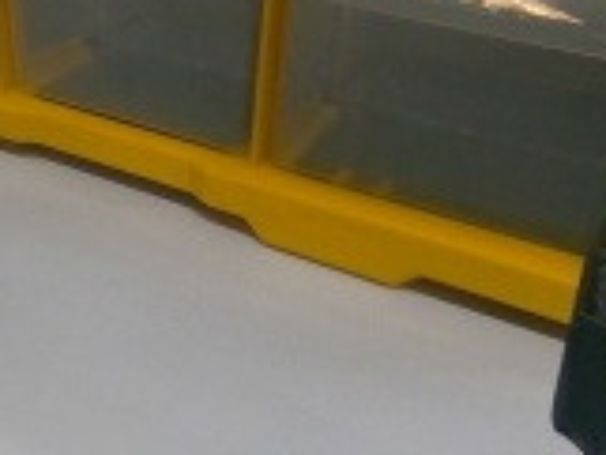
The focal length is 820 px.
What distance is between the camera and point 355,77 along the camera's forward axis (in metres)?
0.274

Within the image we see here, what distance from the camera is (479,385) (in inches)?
10.00

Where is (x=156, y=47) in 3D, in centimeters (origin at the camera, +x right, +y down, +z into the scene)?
(-5.4, -6.6, 29.7)

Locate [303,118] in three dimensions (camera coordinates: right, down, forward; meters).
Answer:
(-0.001, -0.037, 0.288)

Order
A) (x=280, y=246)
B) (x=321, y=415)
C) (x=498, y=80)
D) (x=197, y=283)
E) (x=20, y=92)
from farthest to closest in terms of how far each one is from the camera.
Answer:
(x=20, y=92), (x=280, y=246), (x=197, y=283), (x=498, y=80), (x=321, y=415)

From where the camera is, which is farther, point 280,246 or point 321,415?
point 280,246

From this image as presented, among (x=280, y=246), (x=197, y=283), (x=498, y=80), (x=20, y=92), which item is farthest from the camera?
(x=20, y=92)

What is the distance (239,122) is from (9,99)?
0.106 meters

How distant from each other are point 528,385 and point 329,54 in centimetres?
11.8

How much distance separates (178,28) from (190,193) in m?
0.067

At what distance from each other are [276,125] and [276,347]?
3.21 inches

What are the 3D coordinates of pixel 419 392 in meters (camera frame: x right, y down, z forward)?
(0.032, 0.048, 0.248)

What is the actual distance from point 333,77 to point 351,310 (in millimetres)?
77

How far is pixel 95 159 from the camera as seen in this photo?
0.337m

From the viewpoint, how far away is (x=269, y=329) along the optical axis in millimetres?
264

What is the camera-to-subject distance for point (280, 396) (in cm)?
23.9

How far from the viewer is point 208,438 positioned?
223mm

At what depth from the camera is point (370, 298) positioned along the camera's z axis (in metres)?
0.282

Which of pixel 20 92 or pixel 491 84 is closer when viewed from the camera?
pixel 491 84

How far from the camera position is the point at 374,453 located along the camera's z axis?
22.6 centimetres

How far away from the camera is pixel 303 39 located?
27.3 centimetres

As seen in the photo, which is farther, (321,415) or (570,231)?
(570,231)

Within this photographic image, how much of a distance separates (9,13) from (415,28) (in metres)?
0.162
